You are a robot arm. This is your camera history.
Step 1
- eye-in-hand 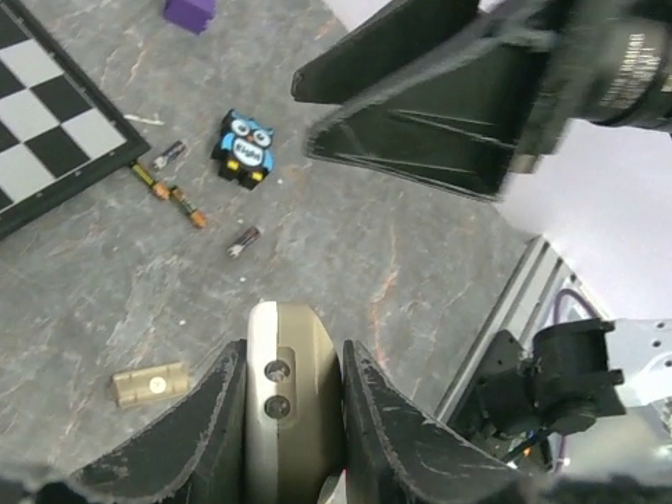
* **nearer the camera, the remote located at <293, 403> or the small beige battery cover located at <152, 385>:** The remote
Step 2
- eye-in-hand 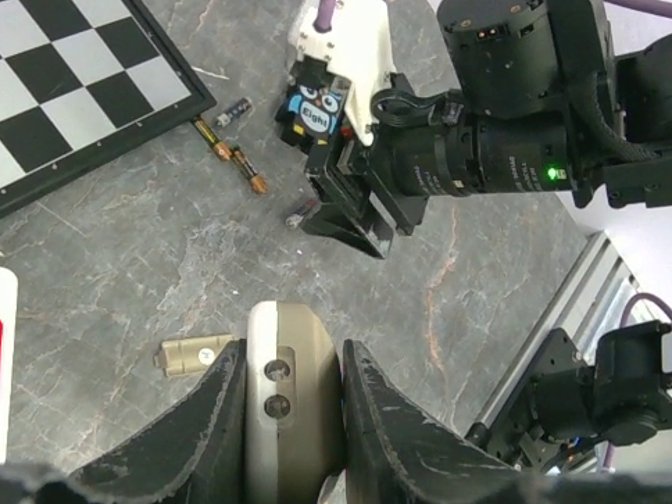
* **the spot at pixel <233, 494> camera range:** 98 millimeters
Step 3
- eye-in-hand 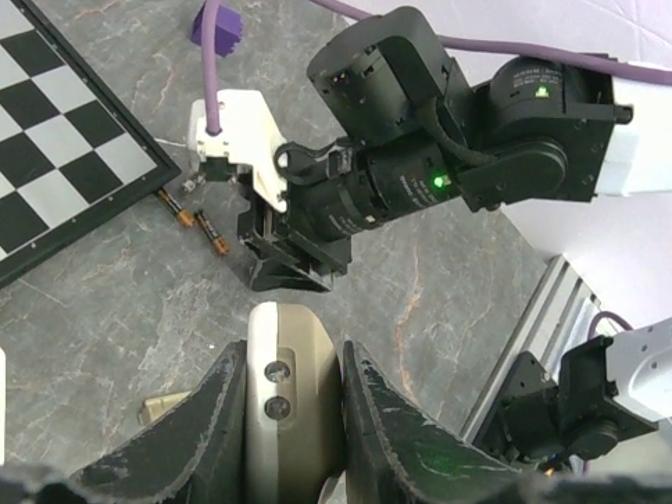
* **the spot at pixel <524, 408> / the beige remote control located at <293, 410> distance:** 522 millimeters
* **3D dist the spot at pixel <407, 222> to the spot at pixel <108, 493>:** 622 millimeters
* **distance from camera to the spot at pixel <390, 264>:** 627 millimeters
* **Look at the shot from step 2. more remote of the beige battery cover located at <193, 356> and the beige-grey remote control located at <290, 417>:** The beige battery cover
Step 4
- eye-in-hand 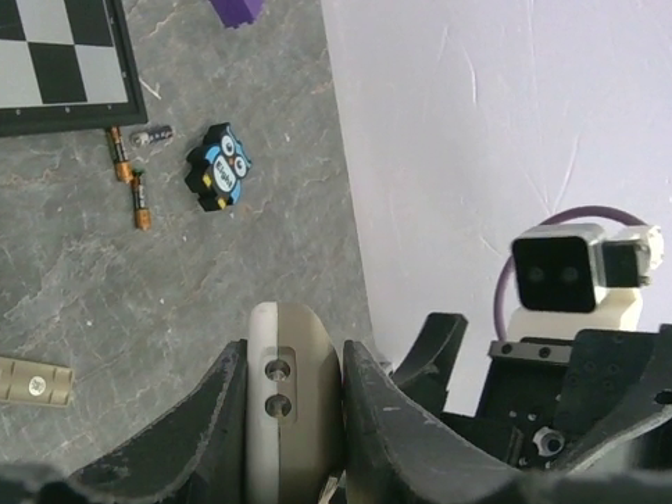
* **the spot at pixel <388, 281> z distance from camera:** 830 millimeters
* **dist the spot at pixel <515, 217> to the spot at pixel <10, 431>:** 614 millimeters
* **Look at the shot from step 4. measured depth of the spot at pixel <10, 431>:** 325 millimeters
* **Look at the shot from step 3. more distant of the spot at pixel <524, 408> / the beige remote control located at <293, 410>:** The spot at pixel <524, 408>
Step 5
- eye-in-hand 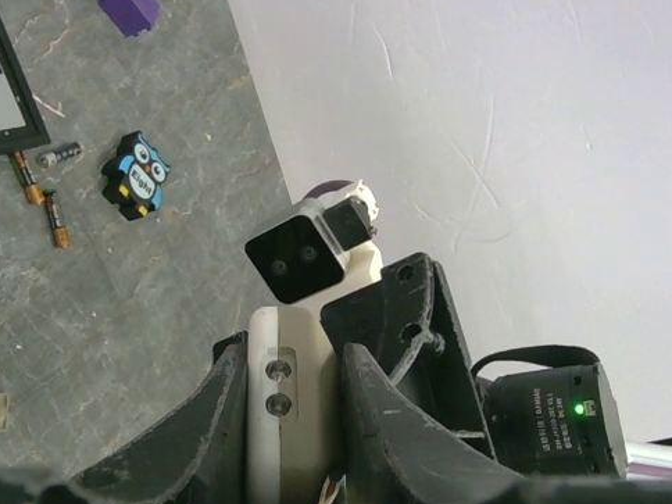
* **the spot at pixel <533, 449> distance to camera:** 278 millimeters
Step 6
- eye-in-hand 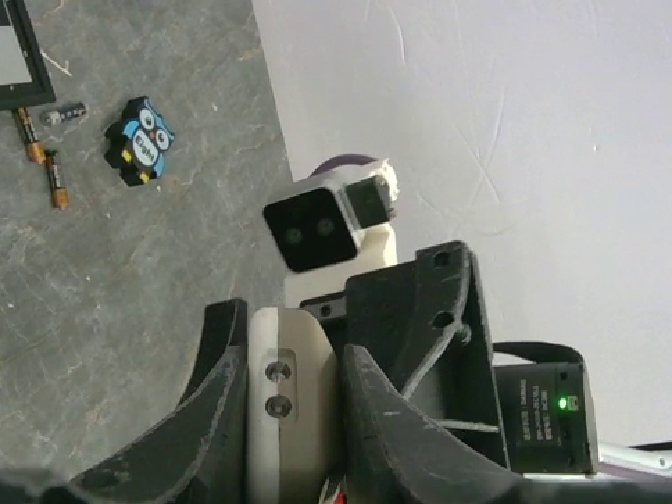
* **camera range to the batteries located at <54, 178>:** 427 millimeters
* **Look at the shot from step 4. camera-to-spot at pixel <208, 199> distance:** 495 millimeters
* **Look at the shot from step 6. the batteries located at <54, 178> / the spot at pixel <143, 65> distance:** 164 millimeters
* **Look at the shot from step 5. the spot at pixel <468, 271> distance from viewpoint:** 798 millimeters
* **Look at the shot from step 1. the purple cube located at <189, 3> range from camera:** 577 millimeters
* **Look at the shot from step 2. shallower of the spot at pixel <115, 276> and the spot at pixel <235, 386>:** The spot at pixel <235, 386>
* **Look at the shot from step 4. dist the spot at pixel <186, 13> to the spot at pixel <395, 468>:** 505 millimeters
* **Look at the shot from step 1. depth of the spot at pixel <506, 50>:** 221 millimeters
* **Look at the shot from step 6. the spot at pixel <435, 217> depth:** 793 millimeters
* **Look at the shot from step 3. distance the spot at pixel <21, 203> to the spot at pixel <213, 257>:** 154 millimeters
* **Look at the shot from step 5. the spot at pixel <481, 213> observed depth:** 772 millimeters
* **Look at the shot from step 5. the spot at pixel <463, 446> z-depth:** 85 millimeters
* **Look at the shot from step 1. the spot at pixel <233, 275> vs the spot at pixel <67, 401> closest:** The spot at pixel <67, 401>
